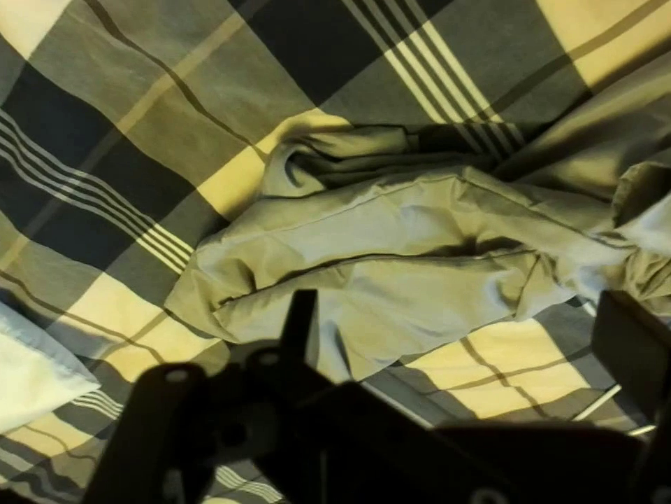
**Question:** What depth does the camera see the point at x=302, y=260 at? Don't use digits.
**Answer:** forty-four centimetres

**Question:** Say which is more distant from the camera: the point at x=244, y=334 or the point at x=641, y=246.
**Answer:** the point at x=244, y=334

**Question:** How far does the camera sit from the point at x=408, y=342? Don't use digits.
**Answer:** forty-nine centimetres

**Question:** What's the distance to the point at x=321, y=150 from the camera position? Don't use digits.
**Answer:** forty centimetres

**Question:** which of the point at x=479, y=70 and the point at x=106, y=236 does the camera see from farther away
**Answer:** the point at x=106, y=236

